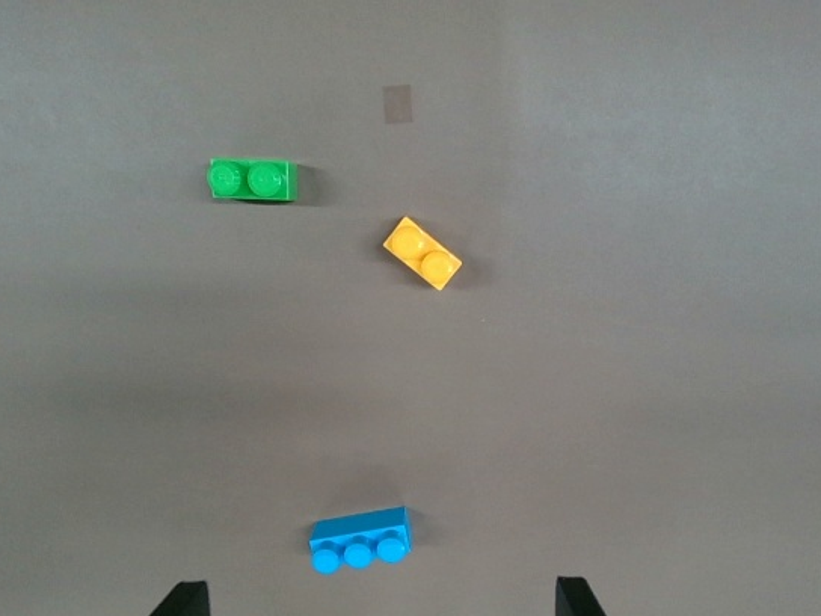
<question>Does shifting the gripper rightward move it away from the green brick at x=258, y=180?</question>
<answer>yep</answer>
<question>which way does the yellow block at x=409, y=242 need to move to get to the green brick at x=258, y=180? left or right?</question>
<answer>left</answer>
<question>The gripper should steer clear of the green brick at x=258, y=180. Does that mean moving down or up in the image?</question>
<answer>down</answer>
